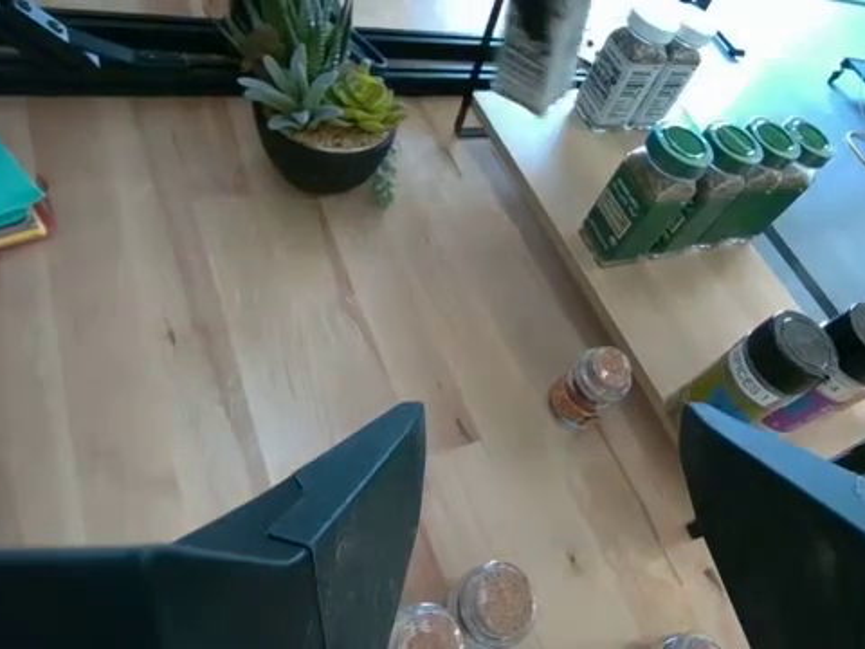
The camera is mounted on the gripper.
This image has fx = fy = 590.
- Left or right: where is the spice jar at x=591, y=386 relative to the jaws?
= right
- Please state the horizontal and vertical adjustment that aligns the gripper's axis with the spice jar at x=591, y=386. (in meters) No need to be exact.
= right 0.05; down 0.11
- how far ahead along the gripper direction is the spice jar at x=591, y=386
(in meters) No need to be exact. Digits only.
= 0.24
